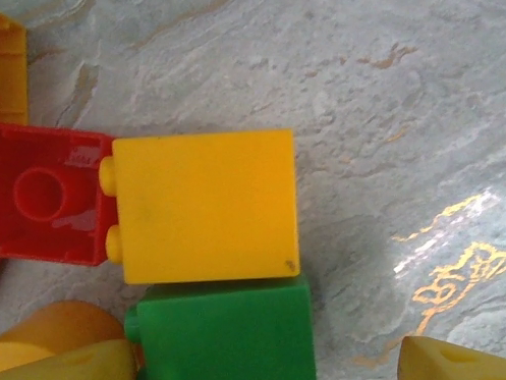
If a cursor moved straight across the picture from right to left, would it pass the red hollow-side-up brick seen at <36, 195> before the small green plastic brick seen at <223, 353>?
no
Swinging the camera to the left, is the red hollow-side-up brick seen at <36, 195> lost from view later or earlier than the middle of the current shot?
later
